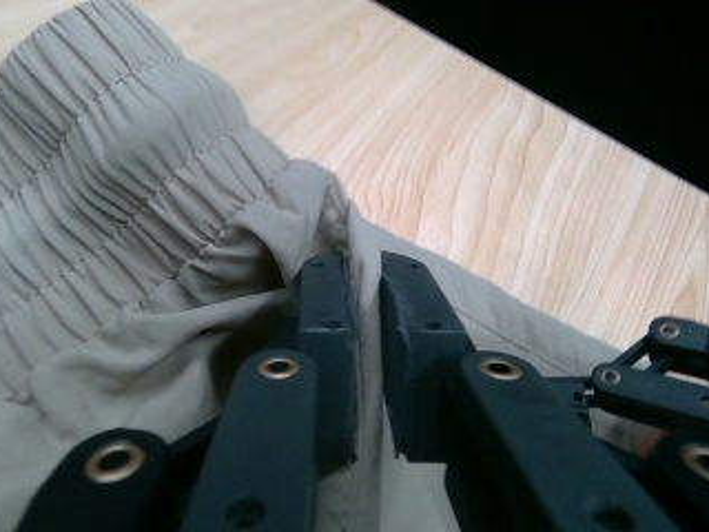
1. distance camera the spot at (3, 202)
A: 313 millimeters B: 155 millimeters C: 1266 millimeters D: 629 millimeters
B: 155 millimeters
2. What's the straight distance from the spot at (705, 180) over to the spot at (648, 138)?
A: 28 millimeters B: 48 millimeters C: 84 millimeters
B: 48 millimeters
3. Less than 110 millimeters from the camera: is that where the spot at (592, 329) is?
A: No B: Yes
A: No
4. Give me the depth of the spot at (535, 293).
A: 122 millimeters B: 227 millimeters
B: 227 millimeters
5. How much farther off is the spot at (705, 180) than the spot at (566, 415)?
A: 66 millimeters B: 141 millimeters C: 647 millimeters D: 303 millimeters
D: 303 millimeters
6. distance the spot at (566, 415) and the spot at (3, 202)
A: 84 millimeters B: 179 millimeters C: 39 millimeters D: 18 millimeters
B: 179 millimeters
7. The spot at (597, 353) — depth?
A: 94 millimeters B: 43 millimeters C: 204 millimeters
C: 204 millimeters
